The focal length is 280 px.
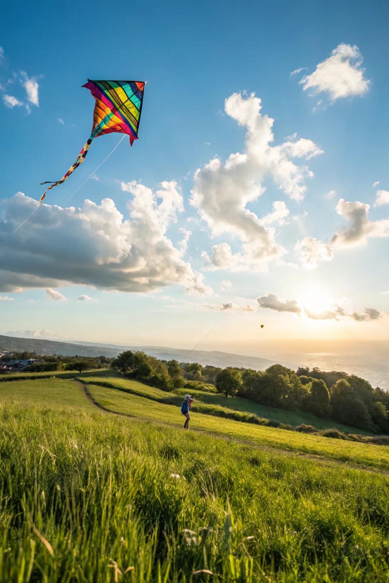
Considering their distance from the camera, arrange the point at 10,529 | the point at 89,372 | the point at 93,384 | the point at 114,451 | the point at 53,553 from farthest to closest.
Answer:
1. the point at 89,372
2. the point at 93,384
3. the point at 114,451
4. the point at 10,529
5. the point at 53,553

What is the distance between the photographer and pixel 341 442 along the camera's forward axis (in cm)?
2497

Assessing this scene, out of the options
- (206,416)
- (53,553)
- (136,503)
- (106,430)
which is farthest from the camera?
(206,416)

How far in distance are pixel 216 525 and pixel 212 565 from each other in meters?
0.42

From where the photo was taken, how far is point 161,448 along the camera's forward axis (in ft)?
26.7

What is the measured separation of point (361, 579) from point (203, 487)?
5.82 ft

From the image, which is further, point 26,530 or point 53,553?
point 26,530

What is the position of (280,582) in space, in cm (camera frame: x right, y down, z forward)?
(69, 234, 225)

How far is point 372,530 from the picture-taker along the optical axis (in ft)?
13.9

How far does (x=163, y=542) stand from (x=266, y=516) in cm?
210

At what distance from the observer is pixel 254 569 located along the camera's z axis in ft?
8.91

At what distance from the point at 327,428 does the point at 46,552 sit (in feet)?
209

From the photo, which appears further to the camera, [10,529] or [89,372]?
[89,372]

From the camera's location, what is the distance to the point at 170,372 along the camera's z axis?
74.0 metres

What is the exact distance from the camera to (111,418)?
1472 centimetres

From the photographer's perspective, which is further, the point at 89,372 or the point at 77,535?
the point at 89,372

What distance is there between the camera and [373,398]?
226 ft

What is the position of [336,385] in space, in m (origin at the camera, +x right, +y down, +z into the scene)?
(34.94, 23.15, 69.12)

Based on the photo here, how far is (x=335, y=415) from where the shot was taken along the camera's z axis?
213 feet

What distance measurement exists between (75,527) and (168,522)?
1.12 meters

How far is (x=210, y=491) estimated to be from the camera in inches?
180

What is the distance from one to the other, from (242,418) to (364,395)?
43.5 m

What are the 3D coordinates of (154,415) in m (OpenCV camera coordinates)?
(-3.98, 12.43, 28.14)
